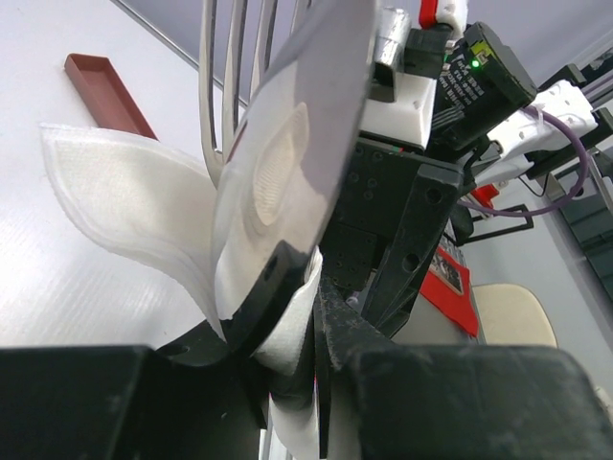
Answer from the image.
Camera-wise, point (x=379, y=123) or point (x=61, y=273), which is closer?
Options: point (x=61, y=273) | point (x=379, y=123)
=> point (x=379, y=123)
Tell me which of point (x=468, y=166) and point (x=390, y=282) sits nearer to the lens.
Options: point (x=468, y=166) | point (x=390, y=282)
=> point (x=390, y=282)
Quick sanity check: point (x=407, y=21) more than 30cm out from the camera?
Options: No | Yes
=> No
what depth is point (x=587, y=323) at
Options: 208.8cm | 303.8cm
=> 208.8cm
